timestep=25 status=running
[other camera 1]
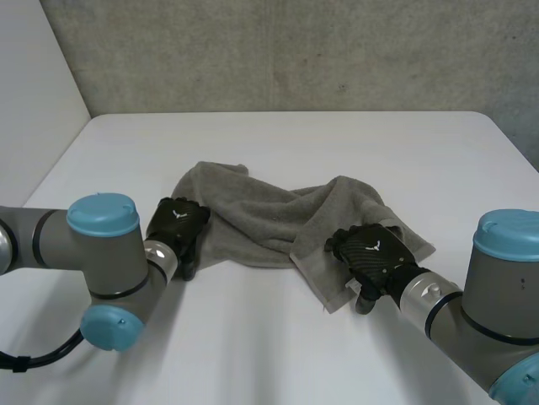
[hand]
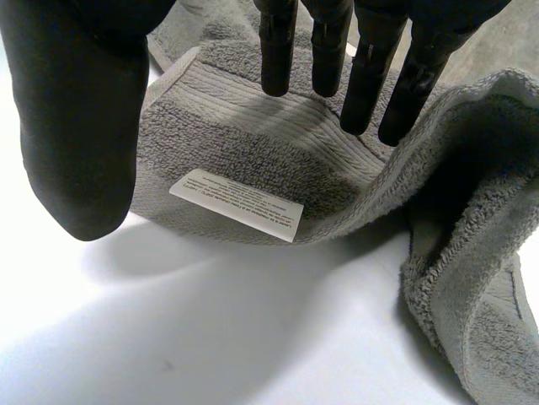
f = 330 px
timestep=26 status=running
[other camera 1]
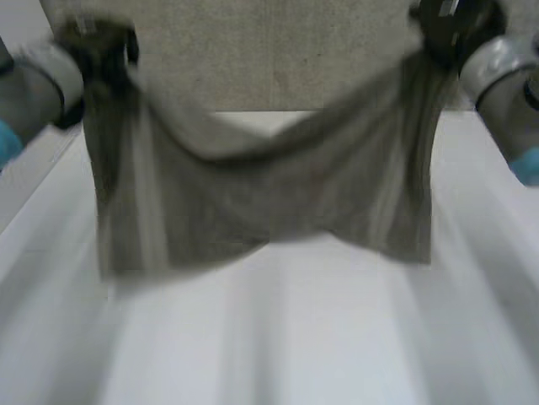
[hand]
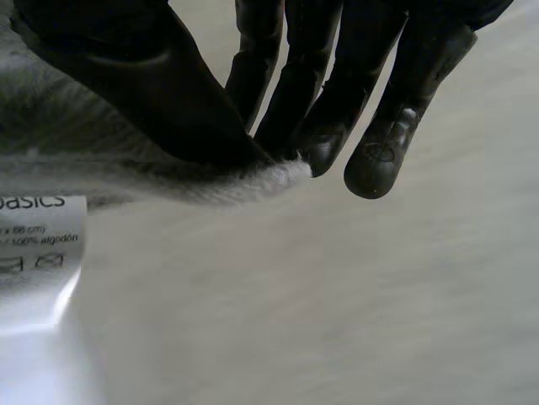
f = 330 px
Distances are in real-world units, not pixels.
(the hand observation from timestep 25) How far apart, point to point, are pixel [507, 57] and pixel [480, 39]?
56 millimetres.
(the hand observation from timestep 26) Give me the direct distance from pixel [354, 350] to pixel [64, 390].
437 millimetres.
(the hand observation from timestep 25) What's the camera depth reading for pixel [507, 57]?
552 millimetres.
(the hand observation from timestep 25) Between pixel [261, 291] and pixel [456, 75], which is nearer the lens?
Pixel [261, 291].
